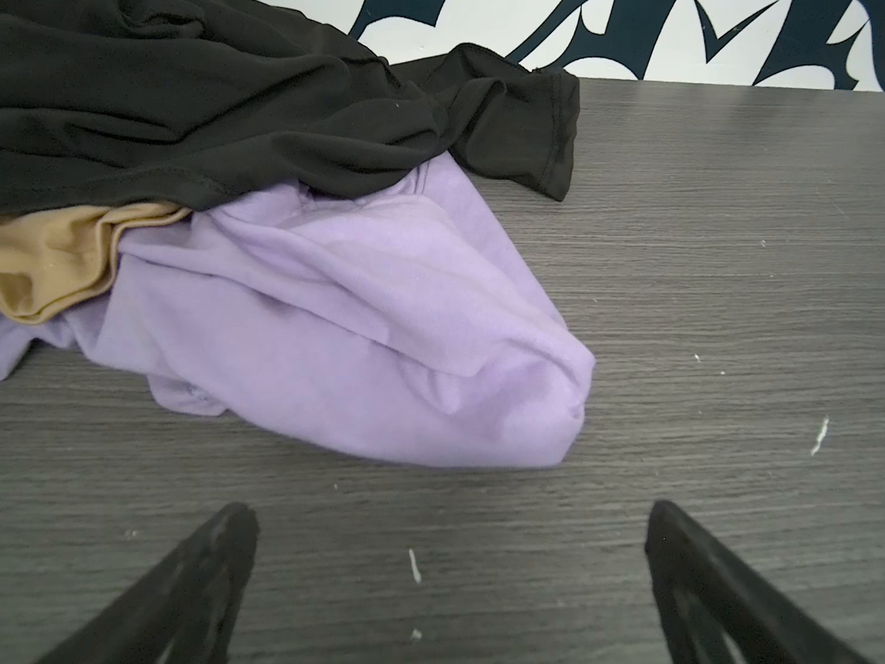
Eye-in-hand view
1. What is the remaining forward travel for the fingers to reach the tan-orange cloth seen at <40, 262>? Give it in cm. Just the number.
8.4
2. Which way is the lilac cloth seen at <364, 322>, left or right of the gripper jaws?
left
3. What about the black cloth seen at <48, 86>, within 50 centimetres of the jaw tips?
yes
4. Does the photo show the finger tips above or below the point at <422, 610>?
above
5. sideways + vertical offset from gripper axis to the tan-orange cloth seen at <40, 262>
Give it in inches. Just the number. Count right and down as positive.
[-6.1, -1.2]
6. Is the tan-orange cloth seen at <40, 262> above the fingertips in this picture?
yes
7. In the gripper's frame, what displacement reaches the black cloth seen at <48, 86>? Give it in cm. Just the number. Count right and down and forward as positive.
[-16.3, -8.6, 12.6]
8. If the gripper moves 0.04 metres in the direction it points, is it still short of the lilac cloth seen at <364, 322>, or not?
yes
